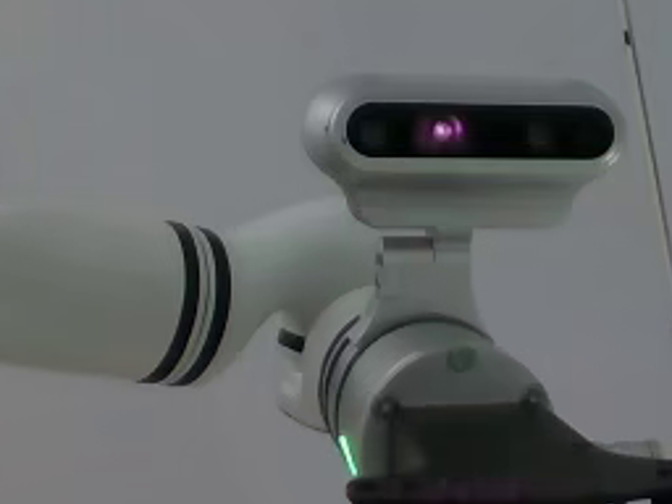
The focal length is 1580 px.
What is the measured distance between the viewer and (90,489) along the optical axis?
798 millimetres

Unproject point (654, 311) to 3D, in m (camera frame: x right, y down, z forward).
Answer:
(0.156, 0.029, 0.768)

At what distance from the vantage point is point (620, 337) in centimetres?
77.0

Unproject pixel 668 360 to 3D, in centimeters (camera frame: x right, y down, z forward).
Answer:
(16.3, 5.4, 77.1)

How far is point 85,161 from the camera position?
795mm

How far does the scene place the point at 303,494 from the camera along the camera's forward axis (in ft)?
2.577

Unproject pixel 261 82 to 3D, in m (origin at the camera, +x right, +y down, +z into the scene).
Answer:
(-0.036, -0.083, 0.778)

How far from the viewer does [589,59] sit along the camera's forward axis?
758mm

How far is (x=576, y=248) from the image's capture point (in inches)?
30.16

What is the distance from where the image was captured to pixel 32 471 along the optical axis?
2.623ft

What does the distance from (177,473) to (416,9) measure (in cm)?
25.4

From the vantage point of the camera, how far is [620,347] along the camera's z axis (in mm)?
771

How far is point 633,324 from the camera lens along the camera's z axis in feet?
2.523
